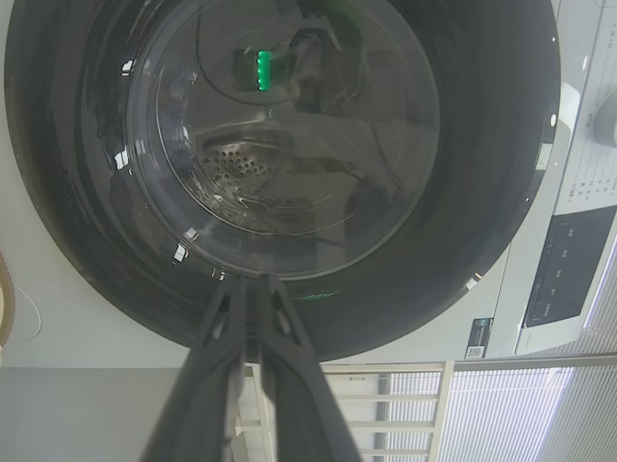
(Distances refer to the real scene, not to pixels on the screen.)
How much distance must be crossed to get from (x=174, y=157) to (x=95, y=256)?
0.140m

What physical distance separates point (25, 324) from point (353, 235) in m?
0.454

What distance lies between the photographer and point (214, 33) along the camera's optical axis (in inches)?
15.13

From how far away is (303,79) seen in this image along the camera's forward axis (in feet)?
1.362

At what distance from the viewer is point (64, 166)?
362mm

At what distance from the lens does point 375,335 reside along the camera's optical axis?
44.7cm

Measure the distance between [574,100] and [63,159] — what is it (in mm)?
527

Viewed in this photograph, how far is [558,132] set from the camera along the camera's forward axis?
1.427 ft

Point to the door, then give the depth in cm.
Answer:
(55, 199), 36.9 cm

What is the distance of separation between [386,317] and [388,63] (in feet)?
0.879

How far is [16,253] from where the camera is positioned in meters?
0.439

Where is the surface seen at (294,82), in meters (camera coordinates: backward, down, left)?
(-0.416, -0.158, 0.015)

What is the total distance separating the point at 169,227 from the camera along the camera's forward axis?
45.1 cm

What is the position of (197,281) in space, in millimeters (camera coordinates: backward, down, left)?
(-436, 58, 127)

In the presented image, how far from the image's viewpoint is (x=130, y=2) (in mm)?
332
